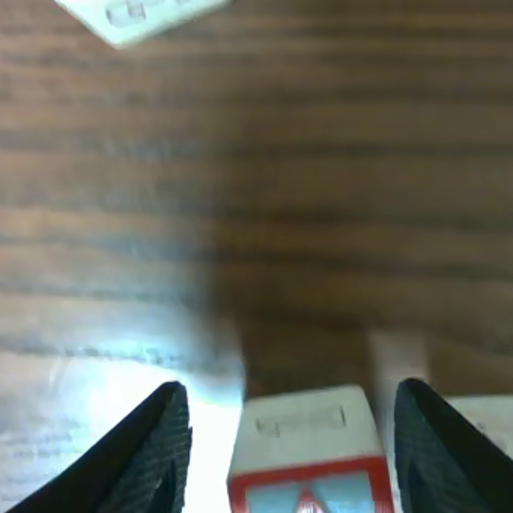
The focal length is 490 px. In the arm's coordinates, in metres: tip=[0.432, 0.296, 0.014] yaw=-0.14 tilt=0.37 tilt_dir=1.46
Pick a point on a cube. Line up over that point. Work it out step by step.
Cube: pixel (128, 3)
Where the gripper would land: (285, 400)
Offset right in the image ≈ -0.030 m
Offset up in the image ≈ 0.080 m
Image right, in the arm's axes = (cos(yaw), sin(yaw)) = (cos(-0.14), sin(-0.14)) = (0.990, -0.140)
Image up, in the arm's axes = (-sin(yaw), cos(yaw)) = (0.140, 0.990)
Move = offset right × image right + offset up × image up = -0.030 × (0.990, -0.140) + 0.080 × (0.140, 0.990) = (-0.018, 0.083) m
New position = tip + move = (0.432, 0.296) + (-0.018, 0.083) = (0.414, 0.379) m
Distance to move = √((-0.018)² + 0.083²) = 0.085 m
Already lined up (within 0.02 m)? 0.085 ≥ 0.02, so no
